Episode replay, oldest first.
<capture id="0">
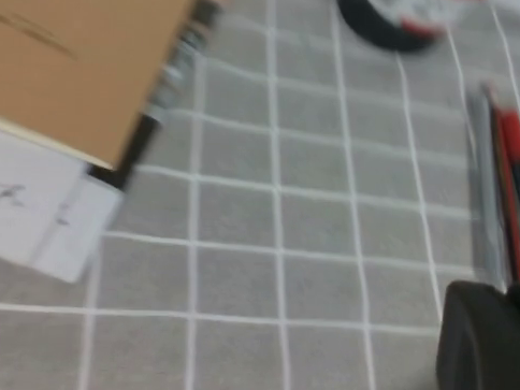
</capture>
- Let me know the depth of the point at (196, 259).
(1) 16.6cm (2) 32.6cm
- (2)
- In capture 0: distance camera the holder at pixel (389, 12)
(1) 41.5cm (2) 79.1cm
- (1)
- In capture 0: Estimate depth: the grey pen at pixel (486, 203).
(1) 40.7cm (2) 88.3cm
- (1)
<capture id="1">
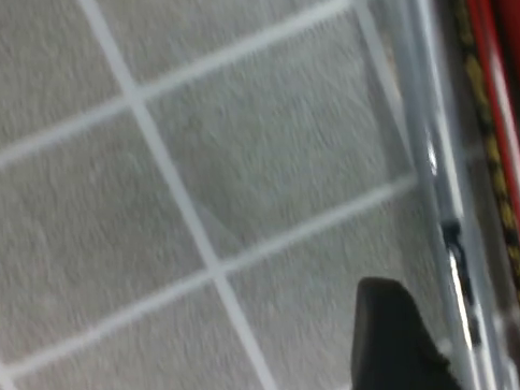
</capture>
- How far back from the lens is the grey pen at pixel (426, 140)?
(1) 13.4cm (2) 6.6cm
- (1)
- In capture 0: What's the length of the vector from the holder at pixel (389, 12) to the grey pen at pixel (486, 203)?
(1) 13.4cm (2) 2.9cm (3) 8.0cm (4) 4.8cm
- (1)
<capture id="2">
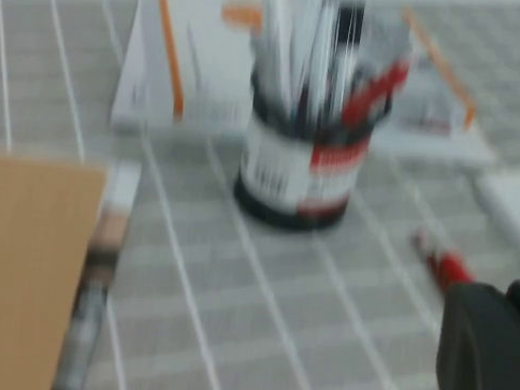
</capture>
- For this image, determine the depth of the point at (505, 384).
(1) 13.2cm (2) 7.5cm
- (2)
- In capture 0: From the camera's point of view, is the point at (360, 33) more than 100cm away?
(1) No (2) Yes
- (1)
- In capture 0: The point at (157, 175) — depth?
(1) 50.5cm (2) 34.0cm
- (2)
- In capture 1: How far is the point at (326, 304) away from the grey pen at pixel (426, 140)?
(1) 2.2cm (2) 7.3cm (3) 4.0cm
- (3)
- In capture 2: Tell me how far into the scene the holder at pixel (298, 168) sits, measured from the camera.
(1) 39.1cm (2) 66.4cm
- (1)
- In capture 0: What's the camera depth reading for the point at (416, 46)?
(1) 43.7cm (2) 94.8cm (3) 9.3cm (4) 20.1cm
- (1)
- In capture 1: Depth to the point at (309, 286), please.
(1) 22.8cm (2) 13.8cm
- (2)
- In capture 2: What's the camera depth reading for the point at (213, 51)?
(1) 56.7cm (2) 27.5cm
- (1)
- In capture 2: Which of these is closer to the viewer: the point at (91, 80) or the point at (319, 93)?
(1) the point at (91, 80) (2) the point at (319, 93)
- (2)
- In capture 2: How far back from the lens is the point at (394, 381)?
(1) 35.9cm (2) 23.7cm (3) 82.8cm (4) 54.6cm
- (1)
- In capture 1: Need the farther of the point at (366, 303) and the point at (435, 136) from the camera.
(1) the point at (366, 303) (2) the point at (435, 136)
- (2)
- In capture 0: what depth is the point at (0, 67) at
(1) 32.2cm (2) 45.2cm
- (1)
